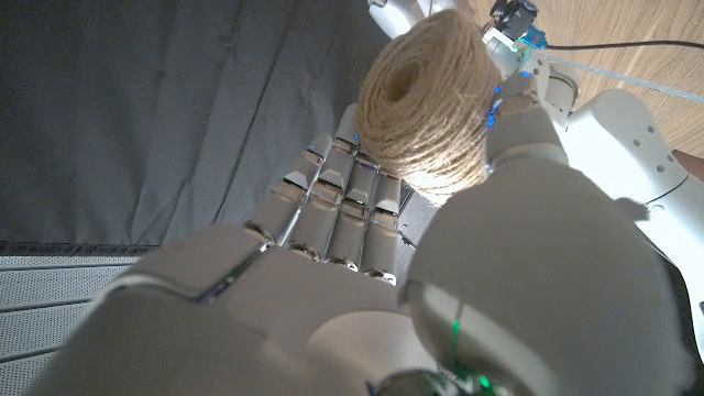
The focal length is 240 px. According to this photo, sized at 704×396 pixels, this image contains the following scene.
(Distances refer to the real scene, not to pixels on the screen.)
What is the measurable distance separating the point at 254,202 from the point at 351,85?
0.40 metres

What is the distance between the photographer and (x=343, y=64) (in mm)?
624

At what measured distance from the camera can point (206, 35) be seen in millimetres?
442

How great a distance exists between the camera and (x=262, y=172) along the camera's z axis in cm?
65.1

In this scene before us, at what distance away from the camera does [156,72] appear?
431 mm

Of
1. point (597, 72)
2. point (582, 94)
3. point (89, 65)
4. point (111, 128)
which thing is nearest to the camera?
point (89, 65)

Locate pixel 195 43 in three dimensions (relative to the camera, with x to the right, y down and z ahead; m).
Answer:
(-0.289, -0.271, 0.439)

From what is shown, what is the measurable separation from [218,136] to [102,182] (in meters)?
0.22

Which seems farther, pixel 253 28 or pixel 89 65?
pixel 253 28

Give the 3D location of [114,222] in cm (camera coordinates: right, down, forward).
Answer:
(-51.3, 3.2, 52.0)

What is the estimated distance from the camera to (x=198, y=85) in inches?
18.68

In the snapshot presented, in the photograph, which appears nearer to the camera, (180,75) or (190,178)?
(180,75)

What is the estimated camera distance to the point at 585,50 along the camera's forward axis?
0.49 meters

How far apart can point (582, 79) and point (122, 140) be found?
98.0 cm

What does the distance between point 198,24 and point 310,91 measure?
24.5cm

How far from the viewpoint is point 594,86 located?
566mm

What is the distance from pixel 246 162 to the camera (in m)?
0.61
